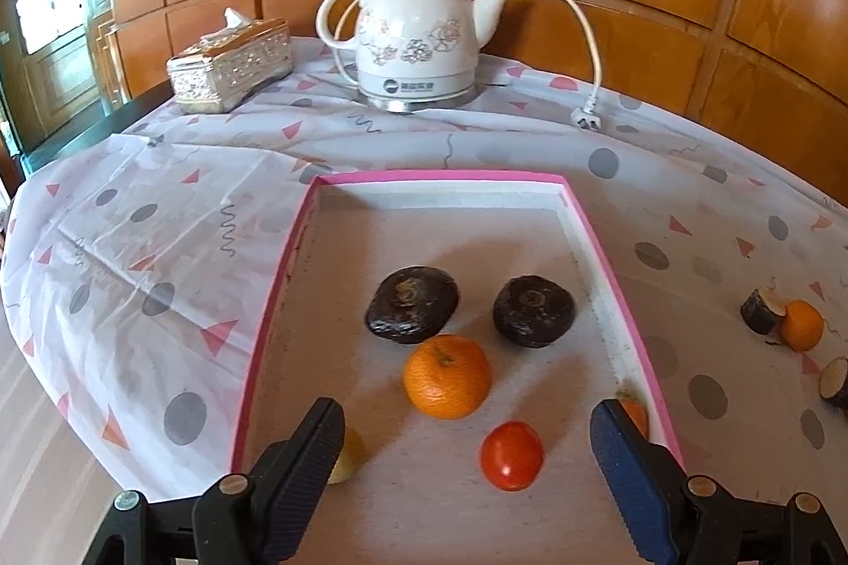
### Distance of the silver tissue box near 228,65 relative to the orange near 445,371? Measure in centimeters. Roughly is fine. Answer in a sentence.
The orange near 445,371 and the silver tissue box near 228,65 are 51 cm apart.

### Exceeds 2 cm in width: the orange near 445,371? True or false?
true

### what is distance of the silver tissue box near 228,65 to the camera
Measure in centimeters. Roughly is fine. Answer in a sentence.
In this image, the depth of the silver tissue box near 228,65 is roughly 40 cm.

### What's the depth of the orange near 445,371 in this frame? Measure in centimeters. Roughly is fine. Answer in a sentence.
The z-distance from the camera to the orange near 445,371 is 16 cm.

